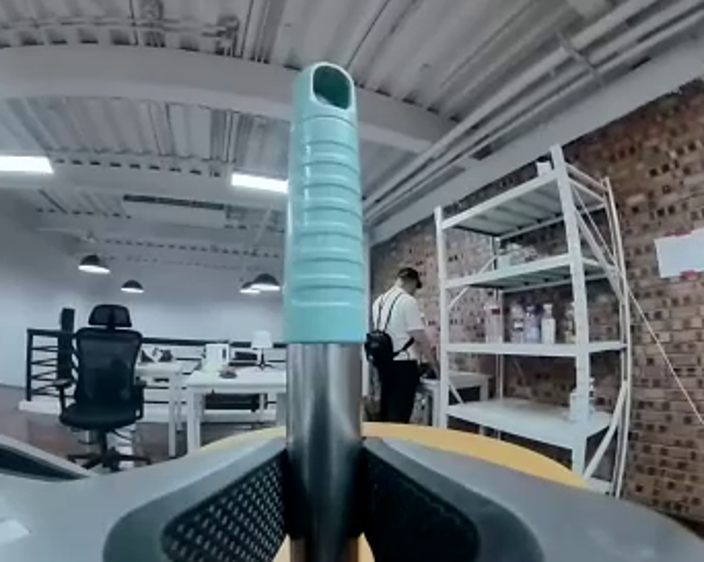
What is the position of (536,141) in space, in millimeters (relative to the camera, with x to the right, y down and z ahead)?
(1462, -1109, 2170)

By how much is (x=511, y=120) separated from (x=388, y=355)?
1.996 metres

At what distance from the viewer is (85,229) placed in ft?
13.930

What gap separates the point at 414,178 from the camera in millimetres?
3078

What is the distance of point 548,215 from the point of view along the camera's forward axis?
1.966m

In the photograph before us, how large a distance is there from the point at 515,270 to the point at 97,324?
3011 millimetres

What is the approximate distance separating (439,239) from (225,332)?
13.772 ft

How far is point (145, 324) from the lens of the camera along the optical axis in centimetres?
458.8

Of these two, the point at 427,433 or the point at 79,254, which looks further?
the point at 79,254

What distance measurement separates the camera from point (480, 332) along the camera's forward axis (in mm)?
2605

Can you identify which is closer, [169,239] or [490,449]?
[490,449]

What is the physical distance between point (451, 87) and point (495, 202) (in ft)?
4.003

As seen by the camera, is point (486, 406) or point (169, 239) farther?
point (169, 239)

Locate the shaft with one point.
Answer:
[326,445]

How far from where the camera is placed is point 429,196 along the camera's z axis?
3400 mm

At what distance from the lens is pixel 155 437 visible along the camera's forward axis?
2.569 metres

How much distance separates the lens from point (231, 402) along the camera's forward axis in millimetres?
3531

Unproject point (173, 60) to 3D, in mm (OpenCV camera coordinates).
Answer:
(-1206, -1542, 1702)
